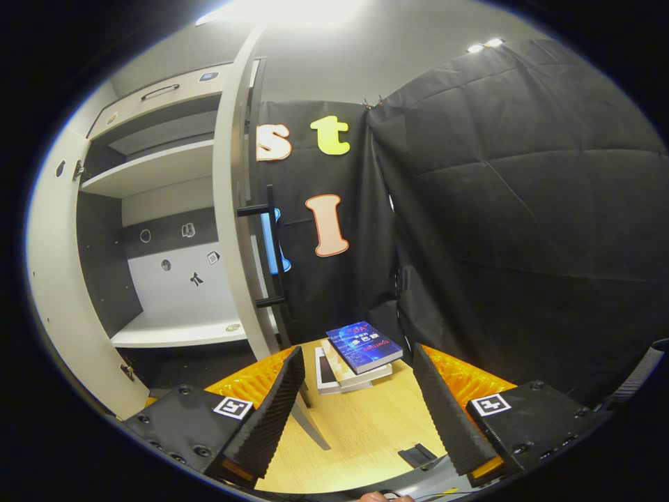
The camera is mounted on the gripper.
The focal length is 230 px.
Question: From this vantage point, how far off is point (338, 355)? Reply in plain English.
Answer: The depth of point (338, 355) is 65.4 centimeters.

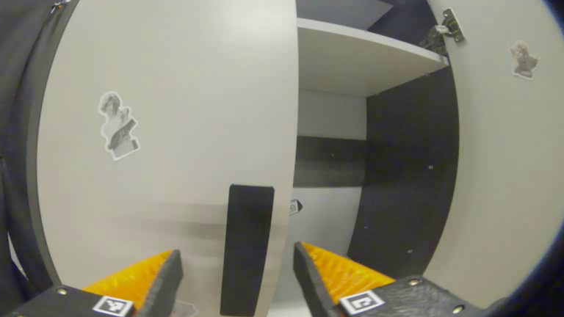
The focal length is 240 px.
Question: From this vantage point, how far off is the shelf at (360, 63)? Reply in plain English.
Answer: The depth of the shelf at (360, 63) is 30.3 centimeters.

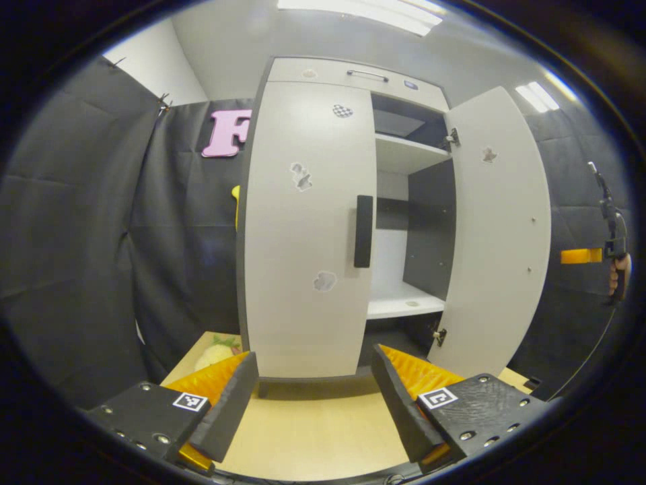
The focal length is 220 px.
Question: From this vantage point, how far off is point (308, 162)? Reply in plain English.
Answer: The depth of point (308, 162) is 40.3 centimeters.

